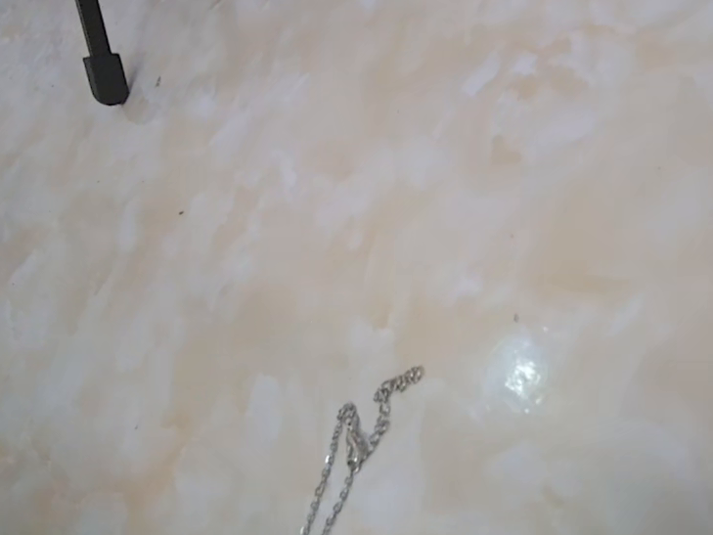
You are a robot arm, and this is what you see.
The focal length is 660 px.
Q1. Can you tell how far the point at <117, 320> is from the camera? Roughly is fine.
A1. 27 cm

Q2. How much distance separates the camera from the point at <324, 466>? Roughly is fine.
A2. 17 cm

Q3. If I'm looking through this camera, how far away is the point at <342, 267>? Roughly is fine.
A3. 20 cm

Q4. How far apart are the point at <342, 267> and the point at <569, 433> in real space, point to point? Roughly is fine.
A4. 9 cm

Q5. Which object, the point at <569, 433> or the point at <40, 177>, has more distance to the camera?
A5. the point at <40, 177>

